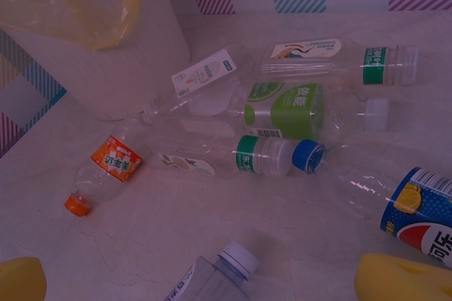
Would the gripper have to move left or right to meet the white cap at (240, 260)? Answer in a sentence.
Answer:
The lateral correction needed for the white cap at (240, 260) is to the right.
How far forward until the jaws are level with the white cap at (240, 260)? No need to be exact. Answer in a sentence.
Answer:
Along the tool axis, the white cap at (240, 260) sits beyond the tool tip by 0.13 m.
